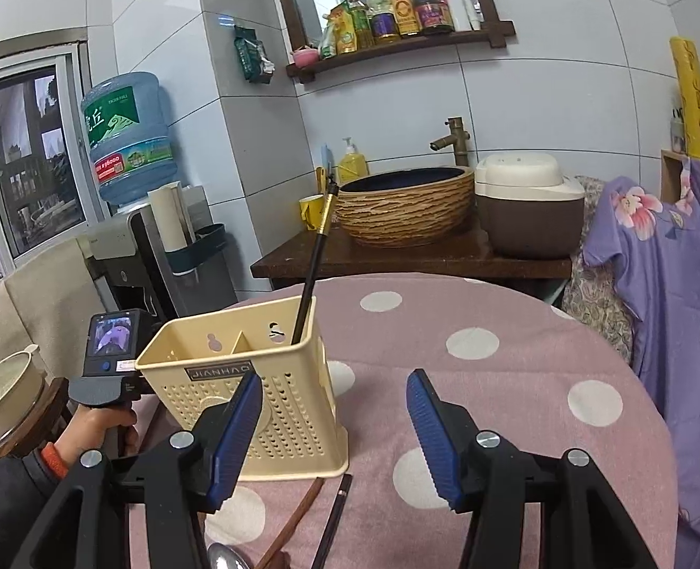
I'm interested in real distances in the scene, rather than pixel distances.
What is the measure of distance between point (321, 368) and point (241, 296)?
34.31 inches

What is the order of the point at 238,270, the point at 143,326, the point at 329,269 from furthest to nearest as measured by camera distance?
the point at 238,270 > the point at 329,269 > the point at 143,326

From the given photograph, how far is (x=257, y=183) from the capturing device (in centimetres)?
89.5

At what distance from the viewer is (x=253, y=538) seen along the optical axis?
0.204 meters

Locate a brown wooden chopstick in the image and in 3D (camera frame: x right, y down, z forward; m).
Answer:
(286, 530), at (-0.049, 0.199, 0.205)

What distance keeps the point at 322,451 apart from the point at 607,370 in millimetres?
328

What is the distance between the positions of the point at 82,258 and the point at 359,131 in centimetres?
103.0

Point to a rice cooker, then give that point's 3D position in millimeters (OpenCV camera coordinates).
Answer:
(524, 205), at (309, -140, 506)

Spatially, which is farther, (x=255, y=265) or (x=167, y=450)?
(x=255, y=265)

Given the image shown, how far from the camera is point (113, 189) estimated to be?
2.321 feet

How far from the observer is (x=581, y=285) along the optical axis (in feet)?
1.770

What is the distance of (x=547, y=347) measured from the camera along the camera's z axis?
1.141ft

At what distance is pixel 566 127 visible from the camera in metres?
0.760

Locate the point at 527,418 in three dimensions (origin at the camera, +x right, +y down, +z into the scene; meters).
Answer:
(0.177, 0.130, 0.268)

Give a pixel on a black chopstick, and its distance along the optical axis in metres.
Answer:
(328, 534), 0.201 metres

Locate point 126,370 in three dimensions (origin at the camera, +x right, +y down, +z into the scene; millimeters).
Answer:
(-223, 85, 263)

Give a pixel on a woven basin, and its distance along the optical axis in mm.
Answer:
(402, 205), 669 mm

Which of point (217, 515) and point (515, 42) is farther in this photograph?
point (515, 42)

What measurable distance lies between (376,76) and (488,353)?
3.117 ft

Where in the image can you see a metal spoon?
(227, 568)

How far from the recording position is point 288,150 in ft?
3.345

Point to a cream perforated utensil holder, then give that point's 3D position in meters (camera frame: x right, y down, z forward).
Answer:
[292, 375], at (-0.037, 0.059, 0.203)

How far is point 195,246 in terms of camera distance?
30.18 inches
